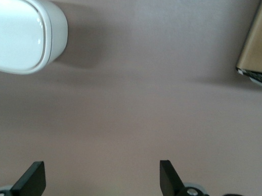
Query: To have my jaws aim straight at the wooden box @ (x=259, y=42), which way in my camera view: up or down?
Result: Direction: up.
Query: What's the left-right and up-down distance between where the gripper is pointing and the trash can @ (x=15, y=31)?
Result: Move 0.155 meters to the left and 0.131 meters up.
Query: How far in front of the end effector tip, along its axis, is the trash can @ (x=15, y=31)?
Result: It's 0.176 meters.
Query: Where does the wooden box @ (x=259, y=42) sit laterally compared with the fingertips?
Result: Looks like 0.307 meters to the right.
